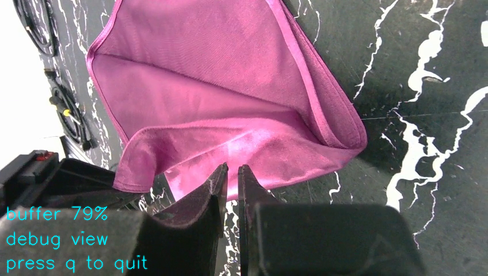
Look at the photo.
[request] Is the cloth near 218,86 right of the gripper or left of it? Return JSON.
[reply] {"answer": "left"}
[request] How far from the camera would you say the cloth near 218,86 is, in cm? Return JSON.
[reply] {"answer_cm": 21.6}
